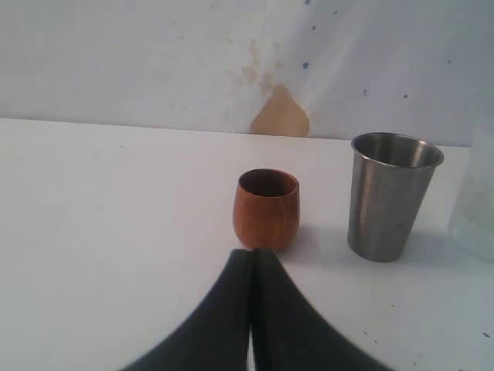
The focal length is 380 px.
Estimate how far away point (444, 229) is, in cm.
46.6
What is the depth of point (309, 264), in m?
0.40
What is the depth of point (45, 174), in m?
0.55
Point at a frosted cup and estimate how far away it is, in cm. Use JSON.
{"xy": [477, 200], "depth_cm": 40.1}
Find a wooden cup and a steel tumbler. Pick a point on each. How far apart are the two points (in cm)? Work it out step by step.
Wooden cup: at (266, 208), depth ≈ 37.4 cm
Steel tumbler: at (391, 197), depth ≈ 35.4 cm
Difference across the image ≈ 11.5 cm
Depth difference = 37.4 - 35.4 = 2.0 cm
Total distance = sqrt(difference across the image^2 + depth difference^2) = sqrt(11.5^2 + 2.0^2) = 11.7 cm
